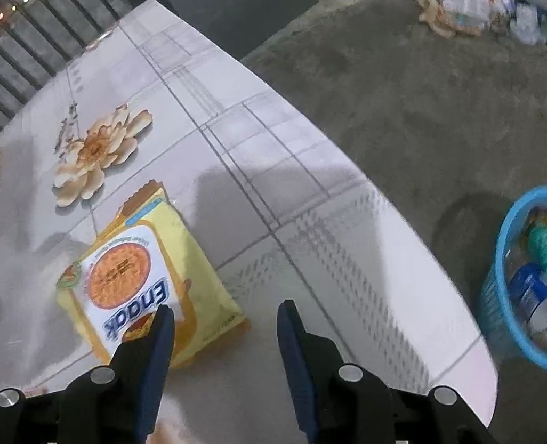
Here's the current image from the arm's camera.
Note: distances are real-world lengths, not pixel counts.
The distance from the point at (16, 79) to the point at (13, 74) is 4.6 cm.
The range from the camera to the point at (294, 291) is 14.2 cm.
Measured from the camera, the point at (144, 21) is 33.8 cm away.
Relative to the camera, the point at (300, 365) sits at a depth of 8.3 cm.
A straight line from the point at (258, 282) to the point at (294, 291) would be 1.7 cm long.
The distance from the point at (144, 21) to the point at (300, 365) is 42.5 cm.
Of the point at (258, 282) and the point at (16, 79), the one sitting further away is the point at (16, 79).
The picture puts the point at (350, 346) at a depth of 12.4 cm.
